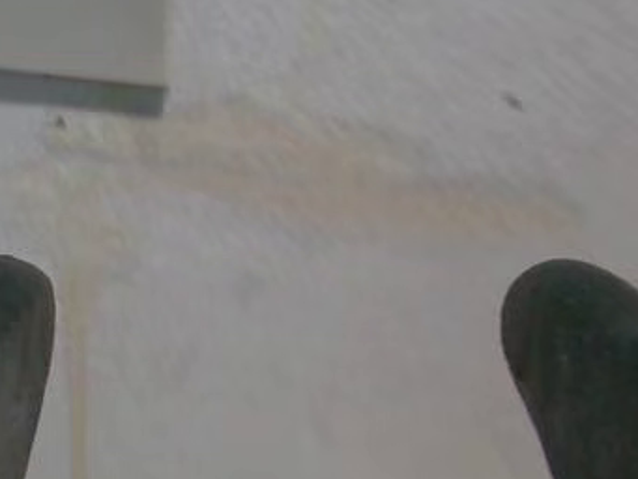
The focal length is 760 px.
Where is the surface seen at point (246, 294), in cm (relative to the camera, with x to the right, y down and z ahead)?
(-2.4, 1.8, 24.5)

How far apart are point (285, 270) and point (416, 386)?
0.054 meters

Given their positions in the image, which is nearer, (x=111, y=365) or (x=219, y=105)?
(x=219, y=105)

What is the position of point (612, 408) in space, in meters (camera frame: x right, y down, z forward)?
(0.029, 0.017, 0.079)

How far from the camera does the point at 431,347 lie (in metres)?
0.236

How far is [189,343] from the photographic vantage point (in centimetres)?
25.4

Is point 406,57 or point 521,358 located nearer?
point 521,358

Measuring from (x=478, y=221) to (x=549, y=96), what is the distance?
39mm

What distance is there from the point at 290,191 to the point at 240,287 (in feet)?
0.120

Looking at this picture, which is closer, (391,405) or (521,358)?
(521,358)

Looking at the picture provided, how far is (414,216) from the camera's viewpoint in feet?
0.745

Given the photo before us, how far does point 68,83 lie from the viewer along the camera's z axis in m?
0.238

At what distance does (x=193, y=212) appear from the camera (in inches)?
9.50

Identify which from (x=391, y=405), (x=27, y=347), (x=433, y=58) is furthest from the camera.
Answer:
(x=391, y=405)

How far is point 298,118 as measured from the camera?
22.7 cm

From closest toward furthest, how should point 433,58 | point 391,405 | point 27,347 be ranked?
point 27,347, point 433,58, point 391,405

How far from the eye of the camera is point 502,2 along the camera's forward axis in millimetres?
207

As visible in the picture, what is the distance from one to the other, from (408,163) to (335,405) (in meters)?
0.082

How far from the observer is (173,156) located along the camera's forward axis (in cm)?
23.8

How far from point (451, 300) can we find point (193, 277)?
8.2 centimetres

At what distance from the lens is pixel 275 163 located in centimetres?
23.2

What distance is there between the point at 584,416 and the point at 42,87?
20.7cm

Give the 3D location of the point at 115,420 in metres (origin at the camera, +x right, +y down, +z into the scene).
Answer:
(-0.075, 0.066, 0.269)
